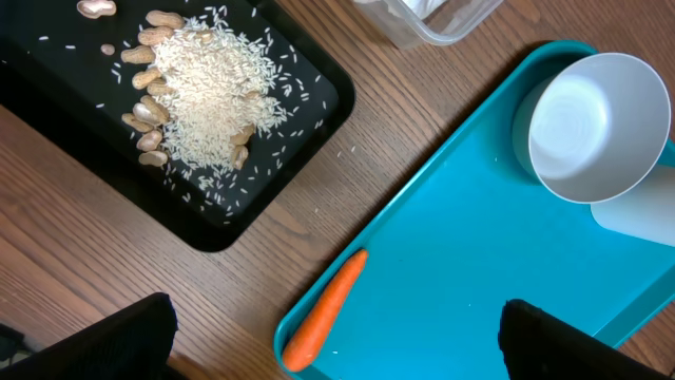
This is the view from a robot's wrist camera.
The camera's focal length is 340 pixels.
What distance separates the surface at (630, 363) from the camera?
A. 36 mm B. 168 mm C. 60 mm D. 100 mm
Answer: C
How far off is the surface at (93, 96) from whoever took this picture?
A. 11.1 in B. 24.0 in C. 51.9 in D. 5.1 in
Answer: A
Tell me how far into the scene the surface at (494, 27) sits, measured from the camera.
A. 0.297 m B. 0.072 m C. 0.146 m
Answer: A
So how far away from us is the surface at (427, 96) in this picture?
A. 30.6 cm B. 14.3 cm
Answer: A
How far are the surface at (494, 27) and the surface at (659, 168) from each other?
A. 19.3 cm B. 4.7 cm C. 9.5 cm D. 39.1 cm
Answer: A
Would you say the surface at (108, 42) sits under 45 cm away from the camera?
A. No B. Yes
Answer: B
